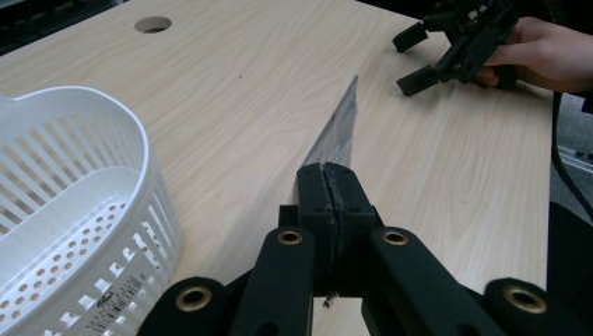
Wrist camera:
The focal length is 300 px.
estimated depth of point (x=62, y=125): 0.194 m
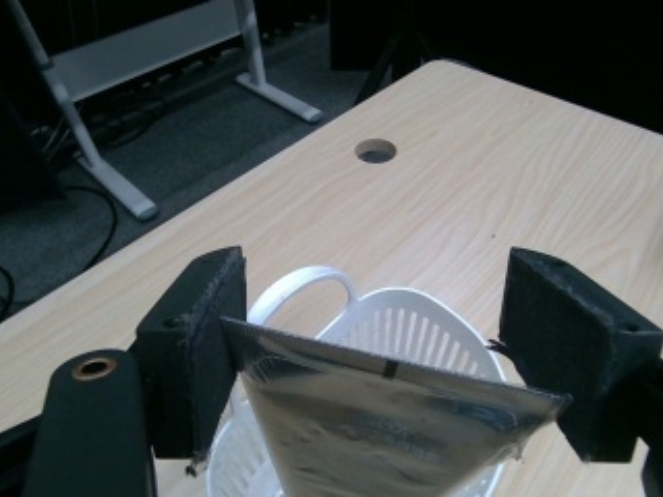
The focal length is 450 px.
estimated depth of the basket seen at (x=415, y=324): 0.289 m
